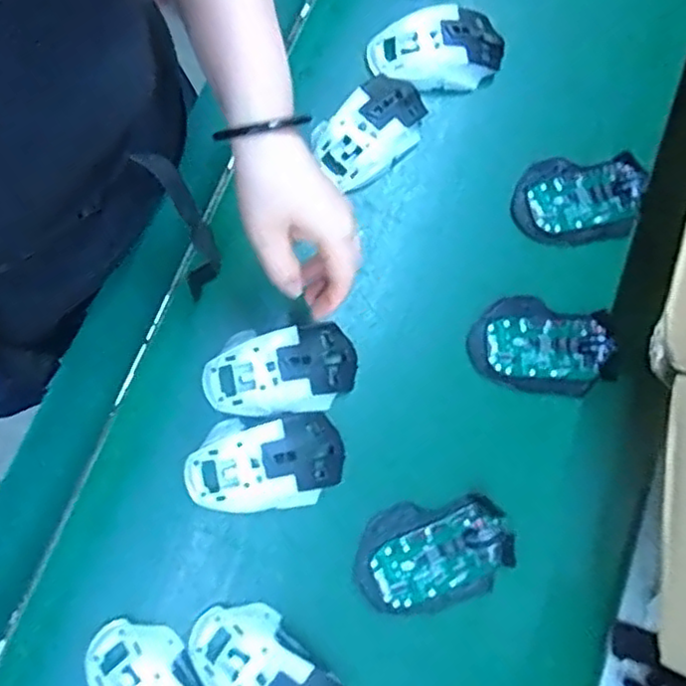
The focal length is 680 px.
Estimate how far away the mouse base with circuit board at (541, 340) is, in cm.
53.3
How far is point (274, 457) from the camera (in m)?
0.482
